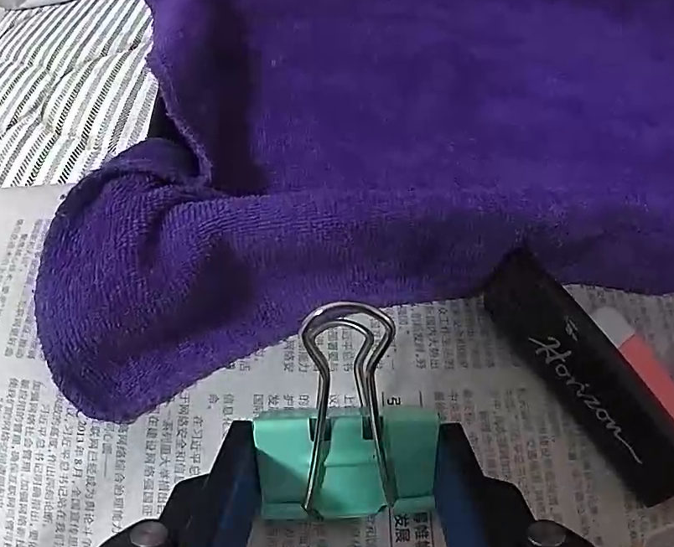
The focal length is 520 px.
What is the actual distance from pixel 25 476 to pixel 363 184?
137 millimetres

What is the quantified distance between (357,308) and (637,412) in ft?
0.263

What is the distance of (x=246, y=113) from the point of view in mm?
188

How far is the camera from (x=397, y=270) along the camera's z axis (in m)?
0.136

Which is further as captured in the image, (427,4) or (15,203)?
(427,4)

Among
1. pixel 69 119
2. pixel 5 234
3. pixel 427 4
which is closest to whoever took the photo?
pixel 5 234

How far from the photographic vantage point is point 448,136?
0.187 m

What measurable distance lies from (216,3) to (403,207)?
154 millimetres

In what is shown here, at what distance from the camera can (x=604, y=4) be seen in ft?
0.872

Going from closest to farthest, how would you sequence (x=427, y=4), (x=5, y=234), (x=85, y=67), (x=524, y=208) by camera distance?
(x=524, y=208) < (x=5, y=234) < (x=85, y=67) < (x=427, y=4)

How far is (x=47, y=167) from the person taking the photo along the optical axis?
0.184m

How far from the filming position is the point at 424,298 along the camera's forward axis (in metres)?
0.148

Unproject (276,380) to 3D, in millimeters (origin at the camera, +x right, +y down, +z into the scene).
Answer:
(-16, 29, 135)

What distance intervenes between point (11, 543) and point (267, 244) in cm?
10.4

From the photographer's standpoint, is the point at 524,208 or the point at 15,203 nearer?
the point at 524,208

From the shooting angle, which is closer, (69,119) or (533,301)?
(533,301)

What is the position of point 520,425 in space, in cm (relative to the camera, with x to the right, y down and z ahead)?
(5.0, 4.1, 12.9)

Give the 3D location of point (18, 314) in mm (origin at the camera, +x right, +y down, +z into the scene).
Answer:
(-100, 11, 139)

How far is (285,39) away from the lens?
22.4 cm

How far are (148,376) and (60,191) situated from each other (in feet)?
0.297

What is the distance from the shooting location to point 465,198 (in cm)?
12.4

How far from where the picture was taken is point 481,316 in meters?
0.149

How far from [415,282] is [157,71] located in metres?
0.109
